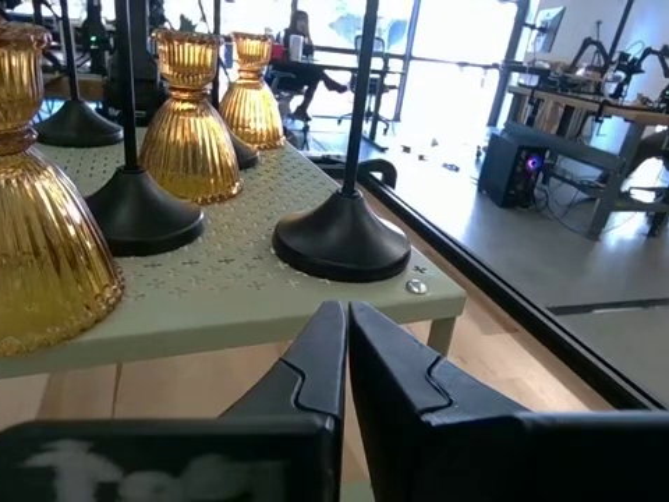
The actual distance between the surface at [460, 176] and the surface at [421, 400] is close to 4.49 m.
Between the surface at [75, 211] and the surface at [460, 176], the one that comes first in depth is the surface at [75, 211].
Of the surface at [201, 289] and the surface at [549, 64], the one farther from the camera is the surface at [549, 64].
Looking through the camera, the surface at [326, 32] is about 4.22 m away.
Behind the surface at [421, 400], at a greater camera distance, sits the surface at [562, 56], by 3.78 m.
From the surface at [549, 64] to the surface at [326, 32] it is 1.96 m.
